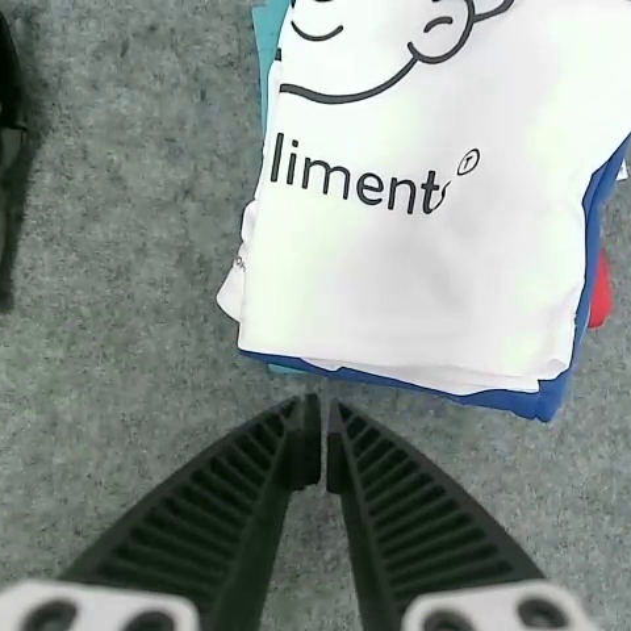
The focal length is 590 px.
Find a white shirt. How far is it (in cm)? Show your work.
Location: (452, 197)
Edge pixels: (263, 147), (601, 213)
Apparent span = sqrt((601 - 263)^2 + (213 - 147)^2) = 344 px
Actual span ≈ 13.4 cm
Distance from the camera = focal length * actual span / apparent span = 590 * 13.4 / 344 = 23.0 cm
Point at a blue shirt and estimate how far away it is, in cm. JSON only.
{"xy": [593, 217], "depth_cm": 23.6}
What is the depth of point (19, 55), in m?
0.26
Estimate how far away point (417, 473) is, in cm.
10.5
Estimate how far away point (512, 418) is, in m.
0.30
